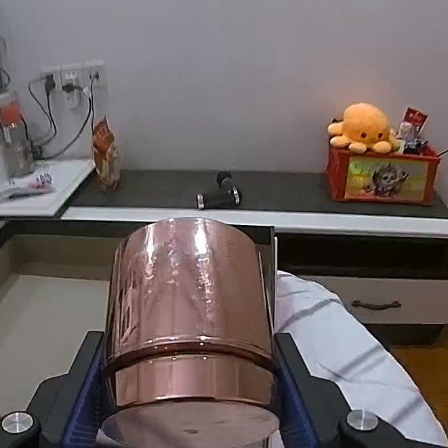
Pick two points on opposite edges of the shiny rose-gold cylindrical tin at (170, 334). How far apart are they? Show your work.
True span ~ 3.9 cm
Edges: (108, 334), (270, 334)
Apparent span = 270 - 108 = 162 px
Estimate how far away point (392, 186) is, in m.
1.124
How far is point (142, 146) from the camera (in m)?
1.416
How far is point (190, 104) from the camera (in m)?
1.316
